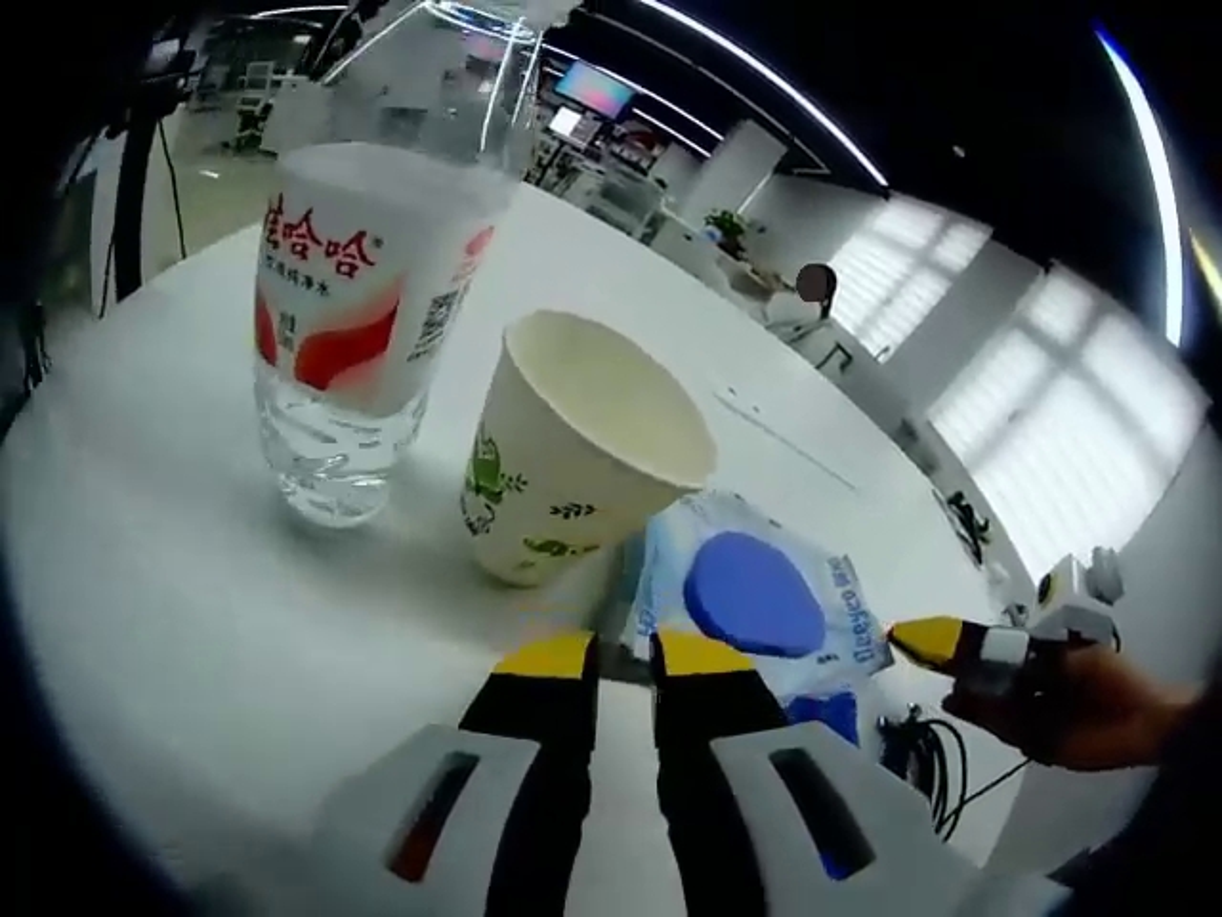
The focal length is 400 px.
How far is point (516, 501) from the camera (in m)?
0.11
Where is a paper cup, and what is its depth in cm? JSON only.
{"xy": [592, 440], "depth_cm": 9.1}
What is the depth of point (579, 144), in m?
2.45
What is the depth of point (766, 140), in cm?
424.0
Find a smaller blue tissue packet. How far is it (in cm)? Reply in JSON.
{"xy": [718, 572], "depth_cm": 19.7}
